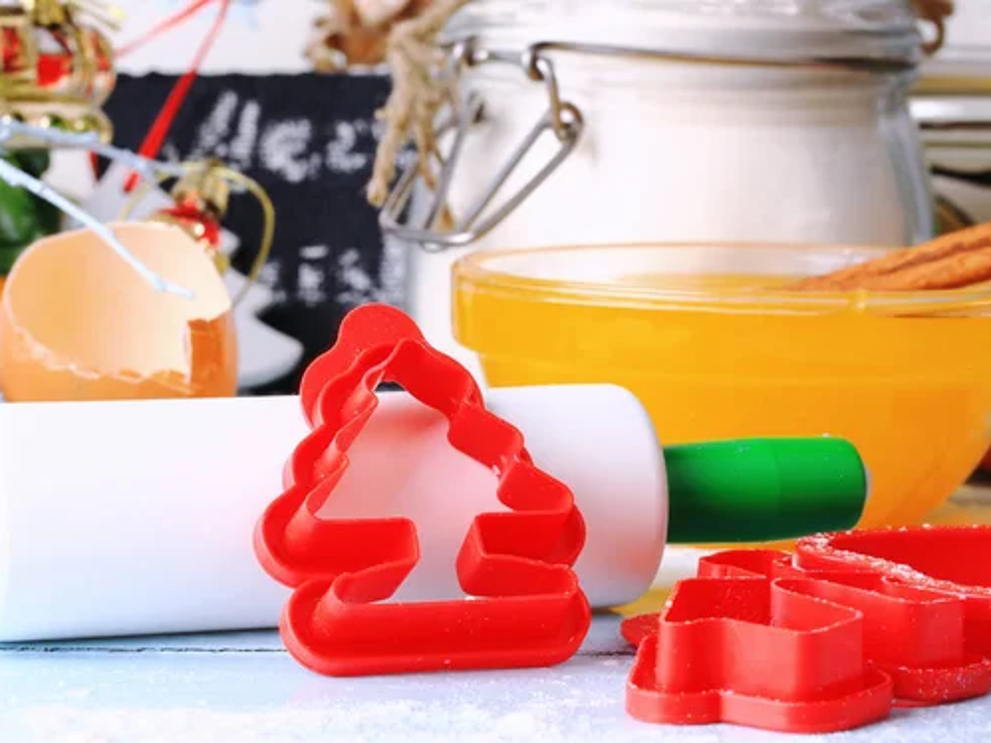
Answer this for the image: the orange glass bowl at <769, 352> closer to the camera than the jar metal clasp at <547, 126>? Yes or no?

Yes

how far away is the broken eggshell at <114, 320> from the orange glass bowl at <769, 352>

Approximately 13.1 cm

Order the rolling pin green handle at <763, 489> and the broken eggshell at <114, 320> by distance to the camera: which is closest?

The rolling pin green handle

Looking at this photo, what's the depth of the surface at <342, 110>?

Approximately 56.7 cm

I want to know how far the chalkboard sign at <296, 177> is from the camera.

Approximately 56.4 cm

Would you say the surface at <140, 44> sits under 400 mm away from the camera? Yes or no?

No

